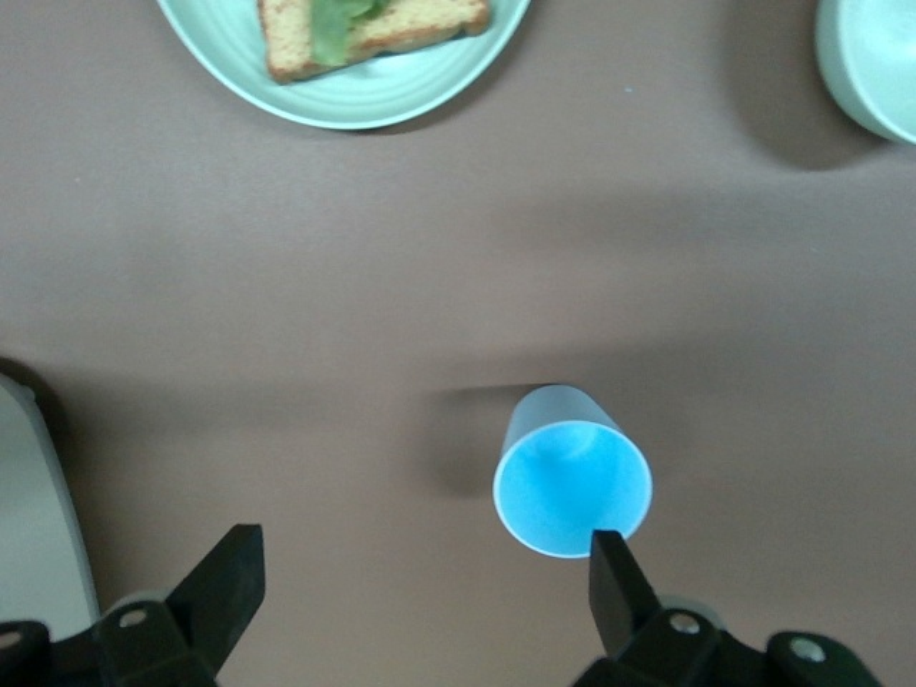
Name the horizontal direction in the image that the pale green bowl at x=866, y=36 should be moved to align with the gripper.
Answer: left
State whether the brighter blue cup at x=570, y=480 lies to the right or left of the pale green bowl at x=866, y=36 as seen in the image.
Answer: left
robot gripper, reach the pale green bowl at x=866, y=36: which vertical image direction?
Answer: up
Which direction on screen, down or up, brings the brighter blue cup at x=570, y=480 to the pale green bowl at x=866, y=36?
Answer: up
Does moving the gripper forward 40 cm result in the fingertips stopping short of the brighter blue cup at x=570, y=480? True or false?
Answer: false
